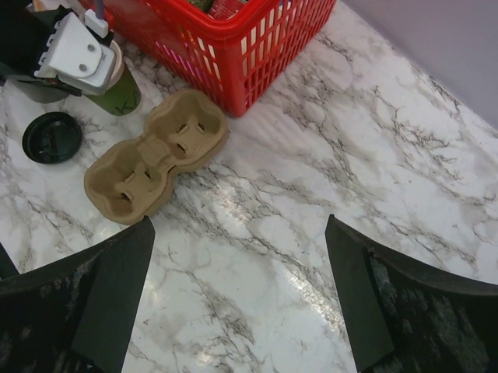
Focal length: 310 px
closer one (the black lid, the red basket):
the red basket
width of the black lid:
0.092 m
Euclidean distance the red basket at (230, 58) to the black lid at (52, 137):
0.363 m
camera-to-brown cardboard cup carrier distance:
0.457 m
